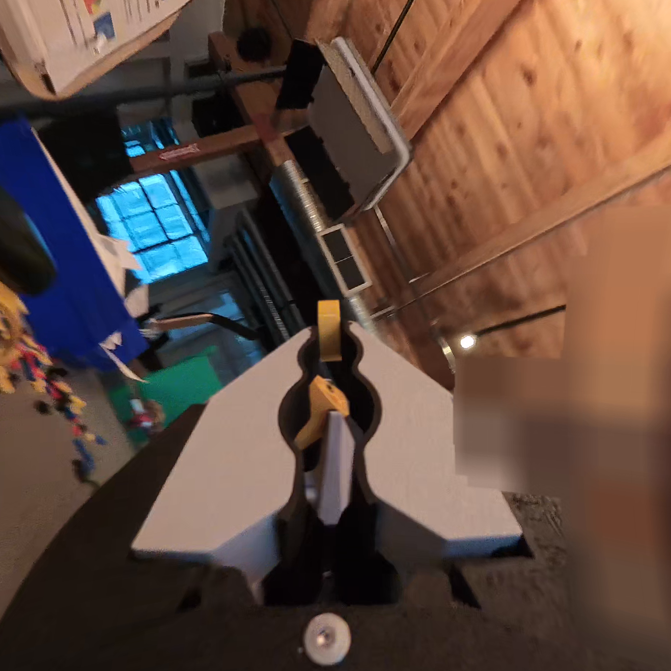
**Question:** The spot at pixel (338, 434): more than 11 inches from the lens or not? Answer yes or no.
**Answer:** no

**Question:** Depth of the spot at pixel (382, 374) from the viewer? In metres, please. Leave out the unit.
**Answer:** 0.105

